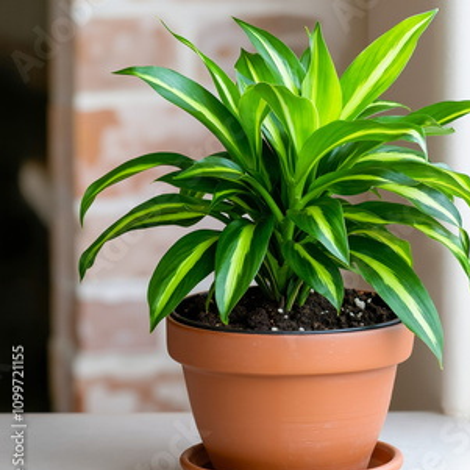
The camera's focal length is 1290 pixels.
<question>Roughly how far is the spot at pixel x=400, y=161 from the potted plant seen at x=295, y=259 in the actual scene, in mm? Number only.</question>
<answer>89</answer>
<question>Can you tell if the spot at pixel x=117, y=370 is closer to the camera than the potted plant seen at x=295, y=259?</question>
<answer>No</answer>
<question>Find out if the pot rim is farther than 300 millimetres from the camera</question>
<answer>Yes</answer>
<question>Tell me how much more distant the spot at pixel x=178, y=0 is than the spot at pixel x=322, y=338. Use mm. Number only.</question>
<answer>395</answer>
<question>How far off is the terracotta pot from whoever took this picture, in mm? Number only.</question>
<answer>793</answer>
